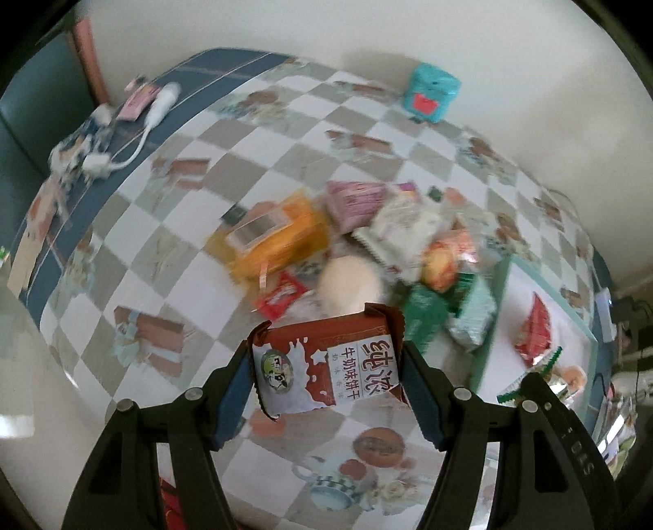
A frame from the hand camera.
**Question:** If I'm looking through this camera, how far away is the brown-and-white milk biscuit pack located at (327, 367)? No need to be exact.
**Answer:** About 4 inches

**Question:** In this picture, how far from the camera is the spot at (134, 312)? No need to be exact.
**Answer:** About 8 inches

**Question:** Which would the camera see as farther away: the spot at (191, 175) or the spot at (136, 274)?
**Answer:** The spot at (191, 175)

**Question:** Depth ordering question: the spot at (187, 412) in front of the spot at (466, 221) relative to the camera? Write 1 for yes and 0 for no.
**Answer:** 1

**Question:** How far off is the spot at (425, 428) from whoever took this picture? No need to be exact.
**Answer:** About 3 inches

**Question:** So how far away from us is the spot at (240, 217) in this picture? No need to be exact.
**Answer:** About 10 inches

**Question:** What is the direct line distance between the spot at (191, 175) and the brown-and-white milk biscuit pack located at (327, 367)? No need to be exact.
**Answer:** About 11 inches

